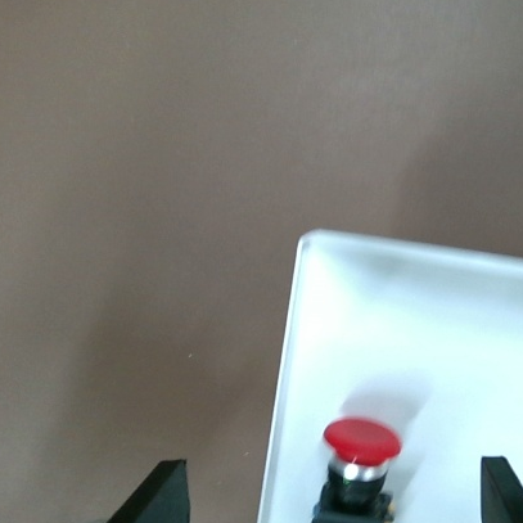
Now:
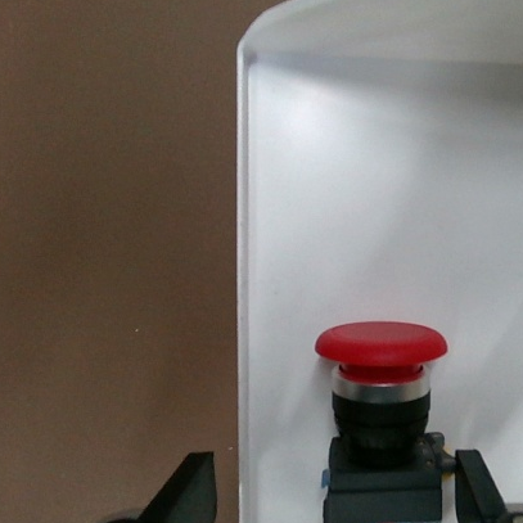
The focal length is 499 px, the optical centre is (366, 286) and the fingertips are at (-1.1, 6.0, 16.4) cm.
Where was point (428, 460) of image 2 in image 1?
[379, 510]
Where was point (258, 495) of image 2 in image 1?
[271, 510]
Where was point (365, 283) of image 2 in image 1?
[359, 402]
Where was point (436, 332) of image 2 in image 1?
[397, 441]
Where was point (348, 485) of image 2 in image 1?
[328, 517]
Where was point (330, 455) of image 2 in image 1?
[320, 496]
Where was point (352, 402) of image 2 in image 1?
[339, 473]
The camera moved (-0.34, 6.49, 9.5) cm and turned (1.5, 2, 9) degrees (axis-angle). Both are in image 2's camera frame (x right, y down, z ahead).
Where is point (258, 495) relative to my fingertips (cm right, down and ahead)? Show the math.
In image 1: (271, 510)
Lens distortion: small
With the camera's turn undone = (271, 510) rotated by (-1.5, -2, -9) degrees = (290, 541)
Disparity in y = 541 - 495 = 46 px
Pixels from centre = 541 - 286 = 255 px
Depth = (focal length * move down - pixels from centre * move ahead) / disparity = (499 * 6.49 - 255 * 9.5) / 46 = (3238.51 - 2422.5) / 46 = 816.01 / 46 = 17.7 cm
Right of the camera = (x - centre x) * depth / focal length = (258 - 366) * 17.7 / 499 = -3.8 cm
Down from the camera = (y - centre y) * depth / focal length = (495 - 286) * 17.7 / 499 = 7.4 cm
From the fingertips = (right, down, depth) - fingertips = (-3.8, 7.4, 17.7) - (-1.1, 6.0, 16.4) = (-2.7, 1.4, 1.3) cm
If I closed now, would that point be between the fingertips? maybe
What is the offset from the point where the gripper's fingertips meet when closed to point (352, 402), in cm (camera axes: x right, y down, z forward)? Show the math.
In image 1: (339, 473)
Lens distortion: small
With the camera's turn undone = (339, 473) rotated by (-1.5, -2, -9) degrees = (352, 492)
Disparity in y = 492 - 402 = 90 px
Pixels from centre = 492 - 286 = 206 px
Depth = (focal length * move down - pixels from centre * move ahead) / disparity = (499 * 6.49 - 206 * 9.5) / 90 = (3238.51 - 1957) / 90 = 1281.51 / 90 = 14.2 cm
Right of the camera = (x - centre x) * depth / focal length = (352 - 366) * 14.2 / 499 = -0.4 cm
Down from the camera = (y - centre y) * depth / focal length = (402 - 286) * 14.2 / 499 = 3.3 cm
From the fingertips = (right, down, depth) - fingertips = (-0.4, 3.3, 14.2) - (-1.1, 6.0, 16.4) = (0.7, -2.7, -2.2) cm
If I closed now, would that point be between the fingertips? no
